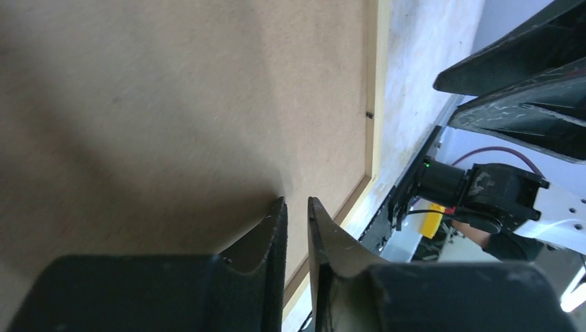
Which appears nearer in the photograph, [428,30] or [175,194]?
[175,194]

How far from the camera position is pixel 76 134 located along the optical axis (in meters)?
0.073

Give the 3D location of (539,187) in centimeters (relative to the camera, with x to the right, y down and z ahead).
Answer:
(30.4, 2.7, 37.2)

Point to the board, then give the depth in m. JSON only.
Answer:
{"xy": [172, 104], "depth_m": 0.092}

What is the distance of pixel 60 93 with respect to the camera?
0.068 meters

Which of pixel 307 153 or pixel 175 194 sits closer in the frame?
pixel 175 194

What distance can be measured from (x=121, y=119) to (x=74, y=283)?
0.061 m

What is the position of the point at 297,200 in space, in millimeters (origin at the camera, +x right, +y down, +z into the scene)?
(0, 20, 173)

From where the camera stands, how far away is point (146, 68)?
8.2 cm

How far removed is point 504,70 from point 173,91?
0.199 metres

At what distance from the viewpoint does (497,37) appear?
1.830ft

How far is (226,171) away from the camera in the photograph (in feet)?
0.397

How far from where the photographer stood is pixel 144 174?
92mm

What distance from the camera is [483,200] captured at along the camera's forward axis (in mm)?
381

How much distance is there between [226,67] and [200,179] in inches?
1.64

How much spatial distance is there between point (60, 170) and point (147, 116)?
2.6 centimetres

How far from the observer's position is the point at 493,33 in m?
0.556

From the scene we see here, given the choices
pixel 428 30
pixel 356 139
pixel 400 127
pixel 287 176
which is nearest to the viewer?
pixel 287 176
